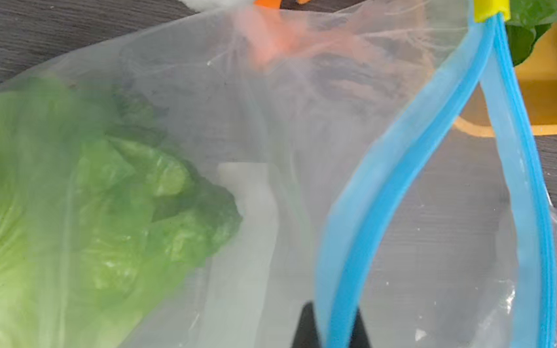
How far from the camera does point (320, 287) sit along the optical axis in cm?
8.5

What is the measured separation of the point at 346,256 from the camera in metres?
0.08

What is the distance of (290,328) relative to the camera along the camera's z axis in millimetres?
297

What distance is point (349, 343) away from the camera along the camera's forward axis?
8.4 centimetres

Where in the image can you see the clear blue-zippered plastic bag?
(248,138)
